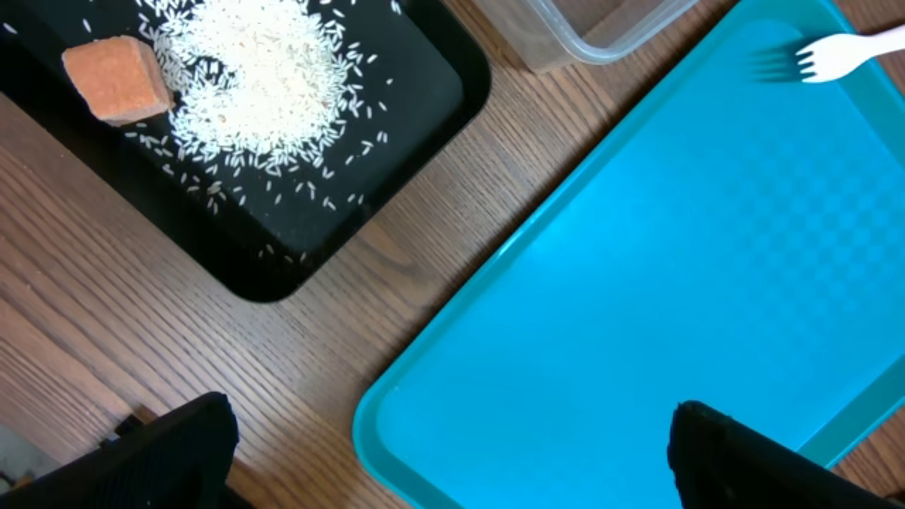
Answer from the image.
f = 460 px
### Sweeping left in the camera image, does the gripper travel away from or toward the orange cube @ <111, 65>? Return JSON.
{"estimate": "toward"}

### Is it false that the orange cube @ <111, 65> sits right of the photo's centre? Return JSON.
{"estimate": "yes"}

